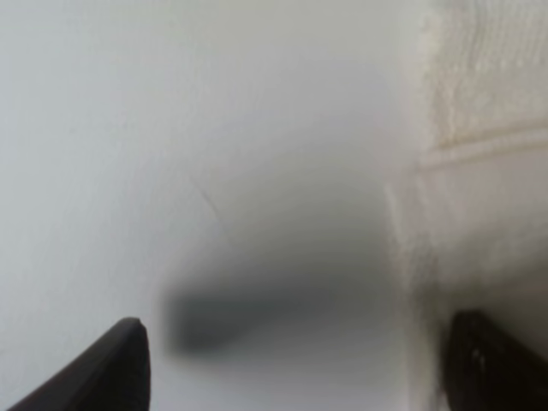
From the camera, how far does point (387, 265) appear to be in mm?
117

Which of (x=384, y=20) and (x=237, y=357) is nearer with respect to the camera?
(x=384, y=20)

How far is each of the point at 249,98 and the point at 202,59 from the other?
0.47 inches

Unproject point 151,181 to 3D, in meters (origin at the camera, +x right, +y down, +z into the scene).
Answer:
(-0.027, -0.005, 0.115)

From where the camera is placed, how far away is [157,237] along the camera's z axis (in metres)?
0.120

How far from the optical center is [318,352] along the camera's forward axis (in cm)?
12.6

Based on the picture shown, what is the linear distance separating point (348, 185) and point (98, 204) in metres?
0.056

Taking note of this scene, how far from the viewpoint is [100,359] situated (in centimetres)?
9.0

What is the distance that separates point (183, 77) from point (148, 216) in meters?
0.032

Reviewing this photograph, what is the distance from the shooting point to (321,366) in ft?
0.419

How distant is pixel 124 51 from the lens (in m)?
0.106

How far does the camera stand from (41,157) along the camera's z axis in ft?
0.380

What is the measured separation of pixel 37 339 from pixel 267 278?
0.062m

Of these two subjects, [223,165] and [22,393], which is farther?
[22,393]

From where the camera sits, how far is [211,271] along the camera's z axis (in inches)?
4.79

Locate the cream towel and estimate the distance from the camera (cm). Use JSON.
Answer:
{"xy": [479, 128], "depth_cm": 10.4}

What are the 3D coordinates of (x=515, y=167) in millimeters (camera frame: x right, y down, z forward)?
(49, -7, 106)
